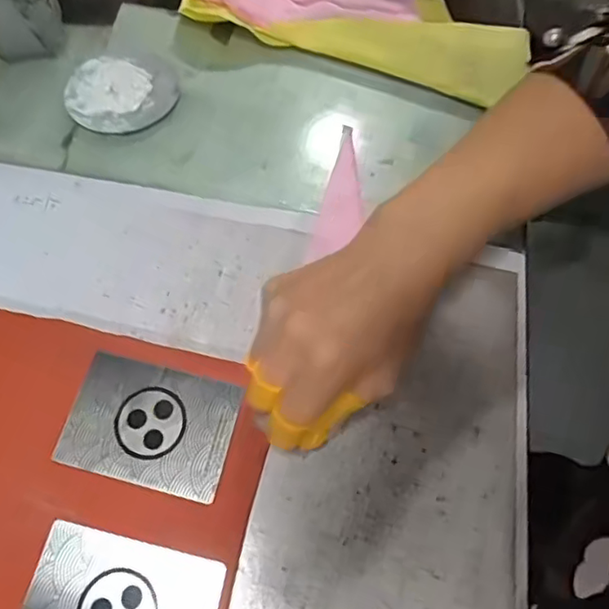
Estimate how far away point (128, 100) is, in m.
0.447
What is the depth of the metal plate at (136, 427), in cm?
31.2
